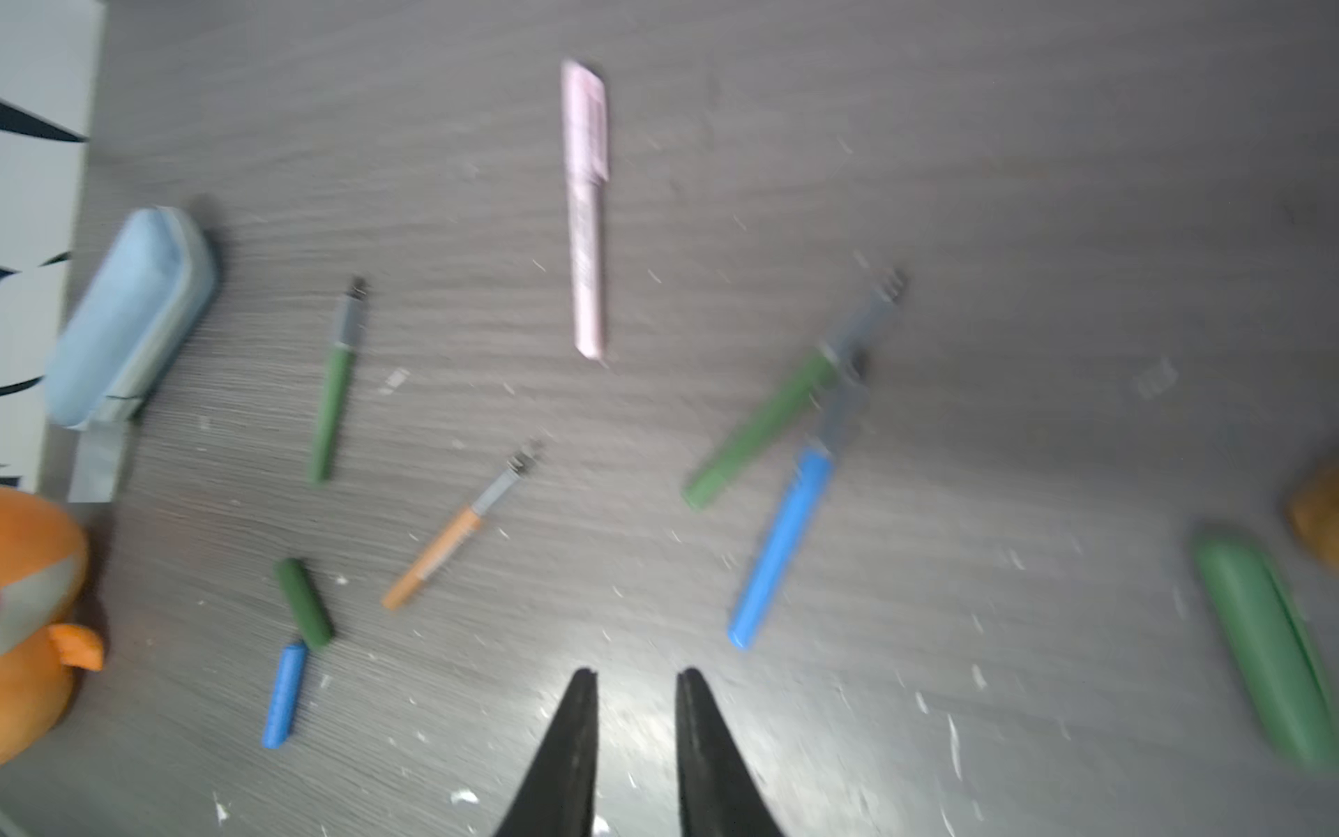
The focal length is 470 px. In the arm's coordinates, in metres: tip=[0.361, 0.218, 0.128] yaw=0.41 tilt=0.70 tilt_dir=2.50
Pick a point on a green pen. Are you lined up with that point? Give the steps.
Green pen: at (762, 428)
Spot straight below the gripper: (747, 588)
Error right in the image ≈ 0.007 m
Error up in the image ≈ 0.062 m
Image right, in the arm's axes = (cos(yaw), sin(yaw)) = (cos(0.41), sin(0.41)) = (0.917, 0.399)
Image up, in the arm's axes = (-sin(yaw), cos(yaw)) = (-0.399, 0.917)
Move = error right × image right + error up × image up = 0.007 × (0.917, 0.399) + 0.062 × (-0.399, 0.917) = (-0.018, 0.060) m
Goal = tip + move = (0.361, 0.218) + (-0.018, 0.060) = (0.343, 0.278) m
Length of the move = √((-0.018)² + 0.060²) = 0.063 m
Lined up (within 0.02 m)? 0.063 ≥ 0.02, so no
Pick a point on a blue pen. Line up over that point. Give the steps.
Blue pen: at (782, 550)
Spot straight below the gripper: (747, 588)
Error right in the image ≈ 0.015 m
Error up in the image ≈ 0.015 m
Image right, in the arm's axes = (cos(yaw), sin(yaw)) = (cos(0.41), sin(0.41)) = (0.917, 0.399)
Image up, in the arm's axes = (-sin(yaw), cos(yaw)) = (-0.399, 0.917)
Move = error right × image right + error up × image up = 0.015 × (0.917, 0.399) + 0.015 × (-0.399, 0.917) = (0.008, 0.020) m
Goal = tip + move = (0.361, 0.218) + (0.008, 0.020) = (0.369, 0.238) m
Length of the move = √(0.008² + 0.020²) = 0.022 m
Lined up already (within 0.02 m)? 0.022 ≥ 0.02, so no
